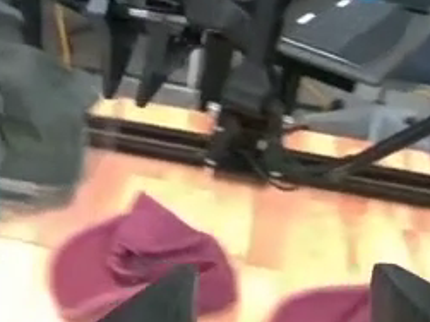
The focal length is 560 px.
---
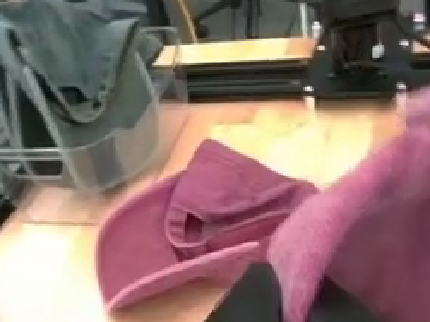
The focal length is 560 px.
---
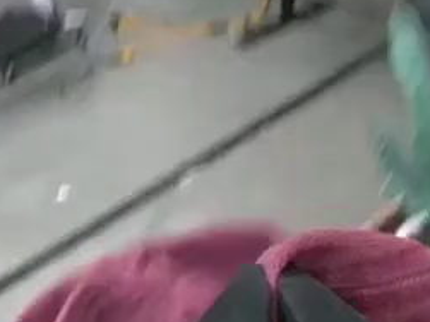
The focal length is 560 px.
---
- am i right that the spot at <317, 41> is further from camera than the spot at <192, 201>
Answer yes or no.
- yes
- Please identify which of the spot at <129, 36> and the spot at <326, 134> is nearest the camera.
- the spot at <326, 134>
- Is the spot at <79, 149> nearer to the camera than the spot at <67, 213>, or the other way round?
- the spot at <67, 213>
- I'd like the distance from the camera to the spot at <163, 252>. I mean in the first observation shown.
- approx. 70.0 centimeters
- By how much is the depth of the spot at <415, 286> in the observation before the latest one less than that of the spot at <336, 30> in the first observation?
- 116.3 centimeters
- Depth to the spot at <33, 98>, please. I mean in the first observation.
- approx. 76.3 centimeters
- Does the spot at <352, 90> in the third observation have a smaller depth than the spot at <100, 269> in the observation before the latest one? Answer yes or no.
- no
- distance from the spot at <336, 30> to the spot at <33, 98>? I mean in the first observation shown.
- approx. 76.9 centimeters
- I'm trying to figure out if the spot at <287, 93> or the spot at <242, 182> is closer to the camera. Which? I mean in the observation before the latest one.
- the spot at <242, 182>
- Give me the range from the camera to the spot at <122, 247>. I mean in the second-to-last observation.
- approx. 52.1 centimeters
